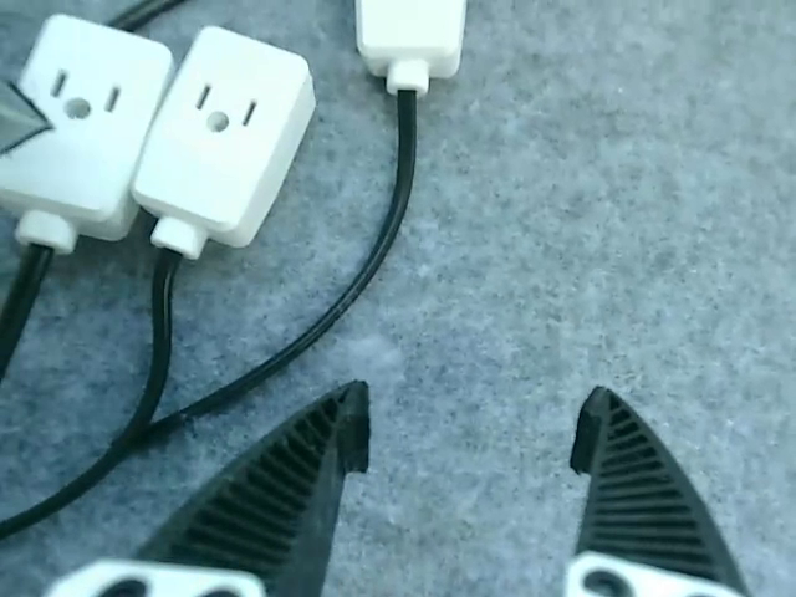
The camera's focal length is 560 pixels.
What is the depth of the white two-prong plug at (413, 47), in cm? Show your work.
Physical span ~ 2.9 cm
Opposite edges: (358, 47), (462, 47)
Apparent span = 462 - 358 = 104 px
Depth = focal length * physical span / apparent span = 560 * 2.9 / 104 = 15.6 cm
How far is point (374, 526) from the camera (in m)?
0.140
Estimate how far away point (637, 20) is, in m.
0.182
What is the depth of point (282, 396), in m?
0.144
